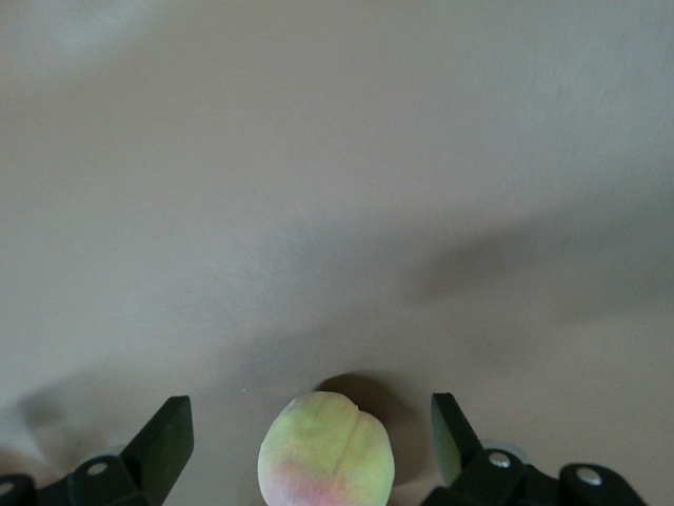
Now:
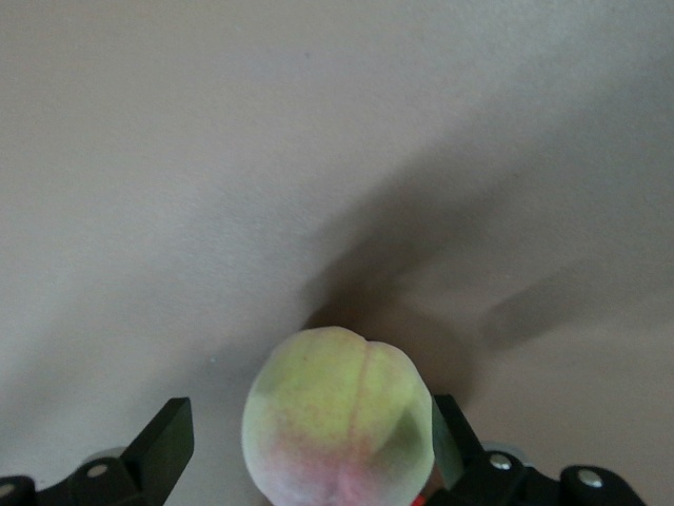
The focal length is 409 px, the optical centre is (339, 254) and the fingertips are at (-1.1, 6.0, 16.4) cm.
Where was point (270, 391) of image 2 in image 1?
[288, 429]
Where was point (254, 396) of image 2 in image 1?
[276, 430]
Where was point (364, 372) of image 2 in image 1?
[353, 434]
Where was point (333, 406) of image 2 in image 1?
[328, 452]
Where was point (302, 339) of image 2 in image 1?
[317, 399]
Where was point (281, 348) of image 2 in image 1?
[302, 400]
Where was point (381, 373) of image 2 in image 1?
[364, 437]
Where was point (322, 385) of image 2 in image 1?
[324, 435]
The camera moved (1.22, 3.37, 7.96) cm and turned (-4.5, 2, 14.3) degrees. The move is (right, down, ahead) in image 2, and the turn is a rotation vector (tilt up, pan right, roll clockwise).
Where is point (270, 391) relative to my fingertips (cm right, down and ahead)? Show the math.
In image 1: (288, 429)
Lens distortion: small
Corrected for the turn = (288, 429) rotated by (4.5, -2, -14.3) degrees = (315, 402)
Disparity in x = 315 - 270 = 45 px
Pixels from centre = 315 - 339 = -24 px
Depth = (focal length * move right - pixels from centre * move ahead) / disparity = (409 * 1.22 - (-24) * 7.96) / 45 = (498.98 - (-191.04)) / 45 = 690.02 / 45 = 15.3 cm
Right of the camera = (x - centre x) * depth / focal length = (270 - 339) * 15.3 / 409 = -2.6 cm
Down from the camera = (y - centre y) * depth / focal length = (391 - 254) * 15.3 / 409 = 5.1 cm
From the fingertips = (right, down, depth) - fingertips = (-2.6, 5.1, 15.3) - (-1.1, 6.0, 16.4) = (-1.5, -0.9, -1.1) cm
Is that point where the fingertips would close? yes
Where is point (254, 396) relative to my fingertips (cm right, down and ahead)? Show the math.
In image 1: (276, 430)
Lens distortion: small
Corrected for the turn = (276, 430) rotated by (4.5, -2, -14.3) degrees = (304, 405)
Disparity in x = 304 - 254 = 50 px
Pixels from centre = 304 - 339 = -35 px
Depth = (focal length * move right - pixels from centre * move ahead) / disparity = (409 * 1.22 - (-35) * 7.96) / 50 = (498.98 - (-278.6)) / 50 = 777.58 / 50 = 15.6 cm
Right of the camera = (x - centre x) * depth / focal length = (254 - 339) * 15.6 / 409 = -3.2 cm
Down from the camera = (y - centre y) * depth / focal length = (396 - 254) * 15.6 / 409 = 5.4 cm
From the fingertips = (right, down, depth) - fingertips = (-3.2, 5.4, 15.6) - (-1.1, 6.0, 16.4) = (-2.1, -0.6, -0.8) cm
Is that point where the fingertips would close? maybe
